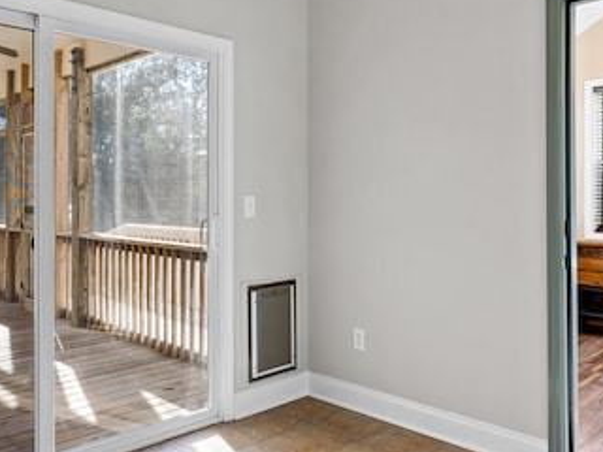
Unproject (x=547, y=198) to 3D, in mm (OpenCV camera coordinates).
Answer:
(1140, -130, 2741)

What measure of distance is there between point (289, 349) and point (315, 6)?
7.28 feet

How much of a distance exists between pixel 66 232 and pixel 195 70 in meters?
1.15

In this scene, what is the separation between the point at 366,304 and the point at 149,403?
4.41 ft

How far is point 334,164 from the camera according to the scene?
3.76 m

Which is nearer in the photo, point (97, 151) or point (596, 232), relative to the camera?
point (97, 151)

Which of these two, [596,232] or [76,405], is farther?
[596,232]

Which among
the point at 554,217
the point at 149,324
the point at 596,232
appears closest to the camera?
the point at 554,217

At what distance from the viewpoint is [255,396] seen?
3651mm

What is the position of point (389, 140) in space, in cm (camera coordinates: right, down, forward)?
(51, -50, 343)

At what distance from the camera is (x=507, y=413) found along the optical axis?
297 centimetres

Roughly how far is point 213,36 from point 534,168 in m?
1.88

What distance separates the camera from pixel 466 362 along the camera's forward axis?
3133 millimetres

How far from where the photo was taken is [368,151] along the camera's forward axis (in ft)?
11.6

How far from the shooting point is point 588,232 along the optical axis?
5861 millimetres

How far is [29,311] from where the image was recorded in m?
2.81

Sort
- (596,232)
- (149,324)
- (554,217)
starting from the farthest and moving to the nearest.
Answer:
(596,232)
(149,324)
(554,217)

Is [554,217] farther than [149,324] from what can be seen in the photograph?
No

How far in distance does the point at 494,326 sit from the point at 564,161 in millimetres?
885

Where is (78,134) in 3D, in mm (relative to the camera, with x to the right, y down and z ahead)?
(-1086, -449, 2907)

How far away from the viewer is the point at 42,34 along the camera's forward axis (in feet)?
8.96

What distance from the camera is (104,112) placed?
2999mm

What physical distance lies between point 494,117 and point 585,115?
3.46 m
